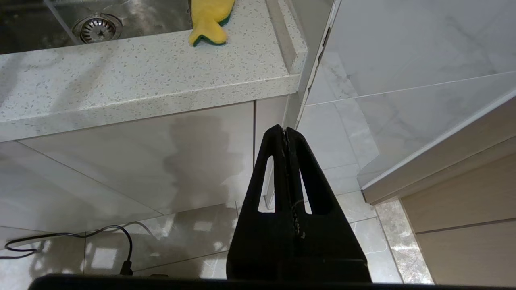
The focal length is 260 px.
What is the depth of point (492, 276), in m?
0.719
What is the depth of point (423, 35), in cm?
26.2
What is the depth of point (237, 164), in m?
0.609
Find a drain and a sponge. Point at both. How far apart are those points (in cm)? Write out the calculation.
Drain: pixel (99, 28), depth ~ 60.5 cm
Sponge: pixel (215, 35), depth ~ 30.9 cm
Gap in the image plane ~ 35.5 cm
Depth gap = 60.5 - 30.9 = 29.6 cm
Total distance = sqrt(gap in the image plane**2 + depth gap**2) = sqrt(35.5**2 + 29.6**2) = 46.2 cm
